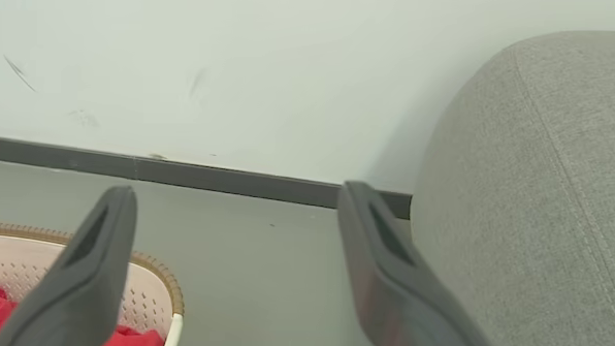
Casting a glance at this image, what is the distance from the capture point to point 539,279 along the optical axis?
0.315m

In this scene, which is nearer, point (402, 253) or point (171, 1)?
point (402, 253)

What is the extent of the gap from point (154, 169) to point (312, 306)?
30.3 cm

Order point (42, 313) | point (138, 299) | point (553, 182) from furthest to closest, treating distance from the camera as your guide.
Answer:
point (138, 299) > point (553, 182) > point (42, 313)

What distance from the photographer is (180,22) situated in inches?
22.44

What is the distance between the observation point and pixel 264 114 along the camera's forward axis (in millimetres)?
648

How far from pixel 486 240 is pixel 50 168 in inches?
25.29

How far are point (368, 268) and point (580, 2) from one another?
1.731 ft

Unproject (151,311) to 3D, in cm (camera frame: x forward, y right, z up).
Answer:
(47.9, -15.1, -13.5)

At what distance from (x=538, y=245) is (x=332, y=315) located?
0.339m

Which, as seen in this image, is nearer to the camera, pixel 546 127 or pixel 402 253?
pixel 402 253

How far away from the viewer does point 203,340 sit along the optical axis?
57.2 centimetres

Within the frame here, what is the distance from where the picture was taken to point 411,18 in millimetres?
548

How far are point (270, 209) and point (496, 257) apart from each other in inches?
16.55

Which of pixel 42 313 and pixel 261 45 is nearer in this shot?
pixel 42 313

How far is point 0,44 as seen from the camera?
1.998 feet

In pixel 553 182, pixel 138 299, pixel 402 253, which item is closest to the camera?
pixel 402 253

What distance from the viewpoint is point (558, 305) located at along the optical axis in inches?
11.65

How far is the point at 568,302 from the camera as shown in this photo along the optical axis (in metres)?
0.291

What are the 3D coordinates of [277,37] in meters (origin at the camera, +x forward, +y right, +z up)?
(0.574, -0.034, 0.152)

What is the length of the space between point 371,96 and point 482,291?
0.308 metres

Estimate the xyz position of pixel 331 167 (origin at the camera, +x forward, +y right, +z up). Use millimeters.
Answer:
(700, 31, 8)

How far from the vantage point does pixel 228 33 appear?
575 millimetres
